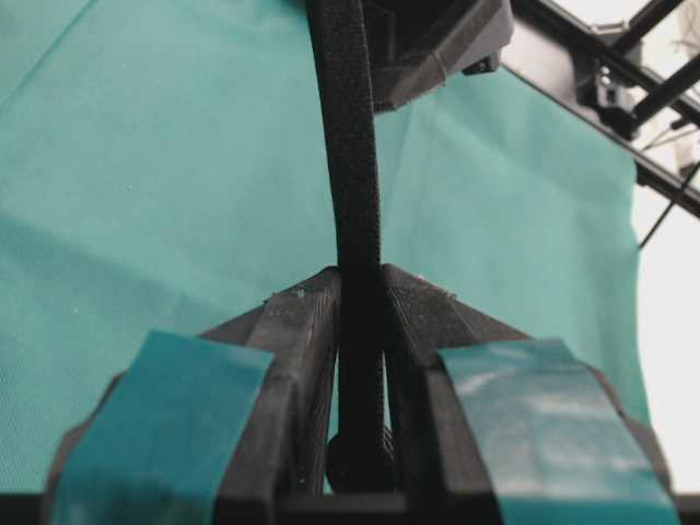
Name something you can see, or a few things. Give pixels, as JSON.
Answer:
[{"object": "strap", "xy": [352, 186]}]

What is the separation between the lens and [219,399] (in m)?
0.078

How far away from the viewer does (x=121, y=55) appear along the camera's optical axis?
47.7cm

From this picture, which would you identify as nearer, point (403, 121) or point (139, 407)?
point (139, 407)

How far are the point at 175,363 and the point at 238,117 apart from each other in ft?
1.442

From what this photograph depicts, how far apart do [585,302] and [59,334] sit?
431 millimetres

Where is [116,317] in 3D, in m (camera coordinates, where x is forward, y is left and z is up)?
(0.379, 0.121, -0.033)

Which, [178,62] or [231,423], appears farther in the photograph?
[178,62]

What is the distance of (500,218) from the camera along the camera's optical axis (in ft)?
1.963

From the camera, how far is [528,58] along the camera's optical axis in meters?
0.815

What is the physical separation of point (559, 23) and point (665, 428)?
559 mm

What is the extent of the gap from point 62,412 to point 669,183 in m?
0.730

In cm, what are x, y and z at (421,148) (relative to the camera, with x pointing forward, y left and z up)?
(58.6, -7.0, 9.2)

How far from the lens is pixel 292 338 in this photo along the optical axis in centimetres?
10.0

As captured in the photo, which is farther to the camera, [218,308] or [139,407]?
[218,308]

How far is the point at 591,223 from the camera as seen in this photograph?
0.672 metres

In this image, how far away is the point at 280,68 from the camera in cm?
54.7

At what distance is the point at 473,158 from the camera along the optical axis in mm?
620
